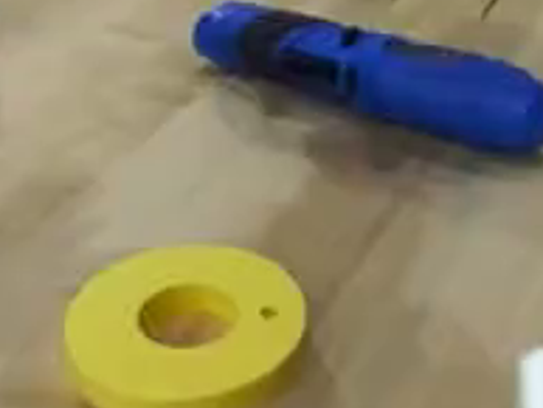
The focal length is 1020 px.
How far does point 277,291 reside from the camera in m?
0.415

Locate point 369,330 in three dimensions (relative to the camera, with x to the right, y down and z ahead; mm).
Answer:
(40, 52, 416)

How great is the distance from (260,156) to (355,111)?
0.066m

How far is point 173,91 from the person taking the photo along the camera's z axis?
22.87 inches

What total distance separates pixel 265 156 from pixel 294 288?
12.5 cm

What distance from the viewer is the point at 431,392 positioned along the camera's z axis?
0.387 m

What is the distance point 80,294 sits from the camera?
1.371 ft

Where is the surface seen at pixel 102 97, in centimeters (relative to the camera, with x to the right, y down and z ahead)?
(-8.7, -5.7, 57.5)

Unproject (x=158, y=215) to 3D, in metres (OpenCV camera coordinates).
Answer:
(-0.049, 0.005, 0.485)

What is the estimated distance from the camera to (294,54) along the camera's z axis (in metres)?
0.552

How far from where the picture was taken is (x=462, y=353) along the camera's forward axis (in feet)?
1.323

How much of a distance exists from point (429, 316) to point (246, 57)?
21.0cm

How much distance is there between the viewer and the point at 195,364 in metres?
0.383

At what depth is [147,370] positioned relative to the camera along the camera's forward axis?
0.382m

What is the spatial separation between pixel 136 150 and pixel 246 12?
0.106 m

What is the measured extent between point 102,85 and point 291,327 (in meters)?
0.238

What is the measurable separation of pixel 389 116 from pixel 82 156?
6.00 inches

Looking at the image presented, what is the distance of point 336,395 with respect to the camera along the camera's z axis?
1.271ft
